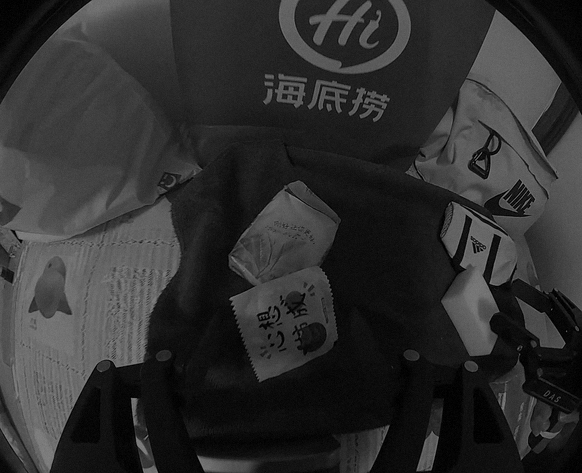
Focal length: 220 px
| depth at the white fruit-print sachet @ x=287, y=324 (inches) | 5.0 |
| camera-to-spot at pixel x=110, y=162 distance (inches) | 4.5 |
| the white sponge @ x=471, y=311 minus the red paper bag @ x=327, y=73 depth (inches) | 1.2 |
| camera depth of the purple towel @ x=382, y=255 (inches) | 7.3 |
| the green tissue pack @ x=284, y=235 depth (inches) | 5.8 |
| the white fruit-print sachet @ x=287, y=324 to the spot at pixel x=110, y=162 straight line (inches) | 6.6 |
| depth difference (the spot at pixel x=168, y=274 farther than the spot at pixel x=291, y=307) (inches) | 1.1 |
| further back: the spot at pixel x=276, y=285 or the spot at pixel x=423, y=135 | spot at pixel x=423, y=135 |
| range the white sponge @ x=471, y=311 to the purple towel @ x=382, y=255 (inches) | 4.1 |
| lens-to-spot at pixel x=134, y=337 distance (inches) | 5.2 |
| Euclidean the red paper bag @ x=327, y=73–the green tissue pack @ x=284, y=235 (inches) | 4.7 |
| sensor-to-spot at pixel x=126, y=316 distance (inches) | 5.4 |
